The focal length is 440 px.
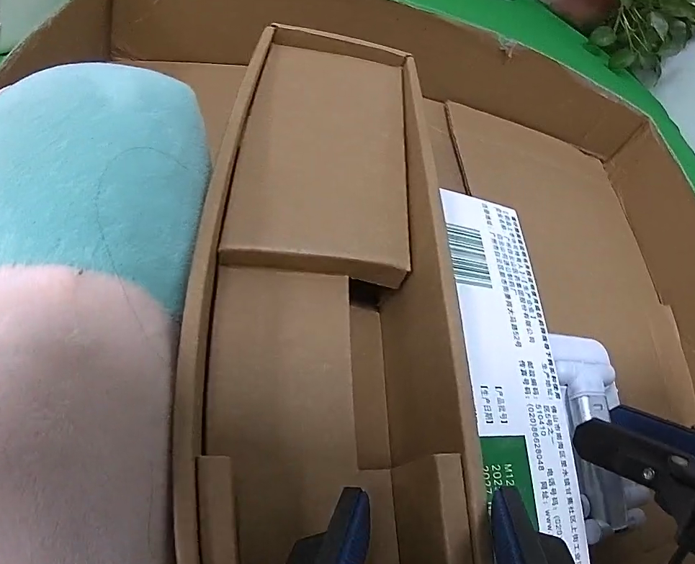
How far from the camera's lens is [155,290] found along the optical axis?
0.100m

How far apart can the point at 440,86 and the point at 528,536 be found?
320 millimetres

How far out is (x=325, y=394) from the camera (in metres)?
0.139

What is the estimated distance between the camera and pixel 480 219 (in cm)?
20.3

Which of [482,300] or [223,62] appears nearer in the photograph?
[482,300]

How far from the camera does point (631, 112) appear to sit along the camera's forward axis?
1.046 feet

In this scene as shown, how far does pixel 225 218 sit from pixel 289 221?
0.023 metres

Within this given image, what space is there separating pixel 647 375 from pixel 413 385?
0.192m

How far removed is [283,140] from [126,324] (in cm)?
11.1

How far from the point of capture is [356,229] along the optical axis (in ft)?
0.543

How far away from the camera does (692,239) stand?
268 mm

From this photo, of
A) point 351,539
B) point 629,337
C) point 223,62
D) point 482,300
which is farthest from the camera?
point 223,62

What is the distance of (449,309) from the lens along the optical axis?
14.1 centimetres

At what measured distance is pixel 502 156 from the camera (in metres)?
0.309

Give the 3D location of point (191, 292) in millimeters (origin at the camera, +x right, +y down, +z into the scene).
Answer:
(-41, 1, 113)

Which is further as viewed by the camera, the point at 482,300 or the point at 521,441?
the point at 482,300

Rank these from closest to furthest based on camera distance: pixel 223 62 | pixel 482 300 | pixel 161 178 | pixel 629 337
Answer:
pixel 161 178, pixel 482 300, pixel 629 337, pixel 223 62

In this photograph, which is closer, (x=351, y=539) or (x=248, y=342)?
(x=351, y=539)

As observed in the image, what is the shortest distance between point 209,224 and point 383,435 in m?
0.102

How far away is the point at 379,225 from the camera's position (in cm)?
16.9

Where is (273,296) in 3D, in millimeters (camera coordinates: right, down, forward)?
(-25, 4, 151)

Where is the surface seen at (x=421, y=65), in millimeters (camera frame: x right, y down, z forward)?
(47, -166, 304)

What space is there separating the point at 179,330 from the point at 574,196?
31.3 cm
